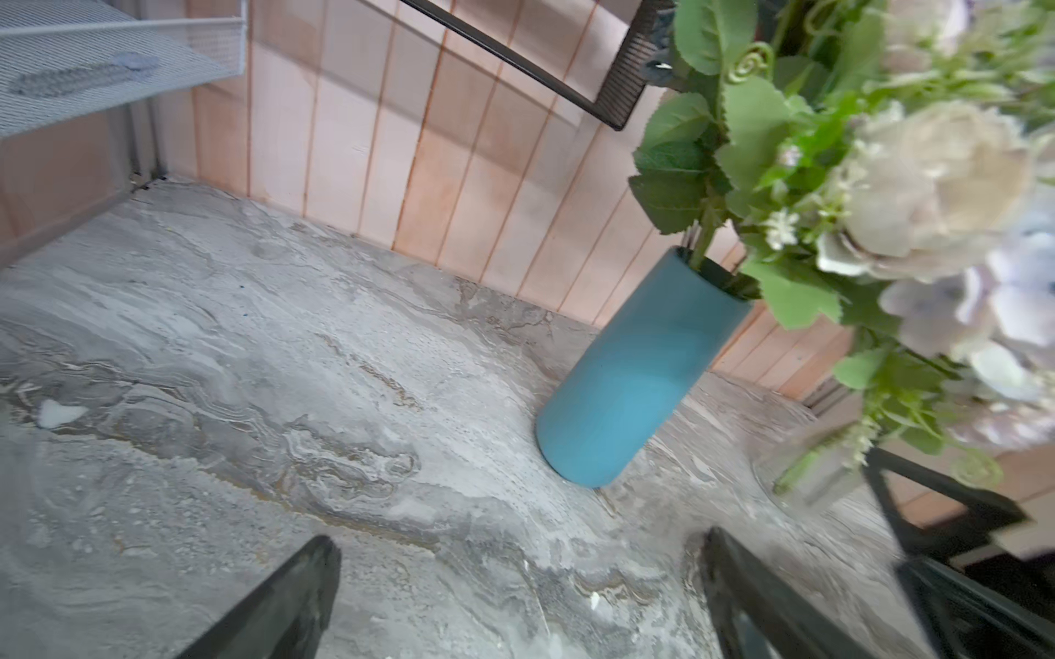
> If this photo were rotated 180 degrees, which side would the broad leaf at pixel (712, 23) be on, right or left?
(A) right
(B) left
B
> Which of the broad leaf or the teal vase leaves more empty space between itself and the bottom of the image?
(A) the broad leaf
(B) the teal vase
A
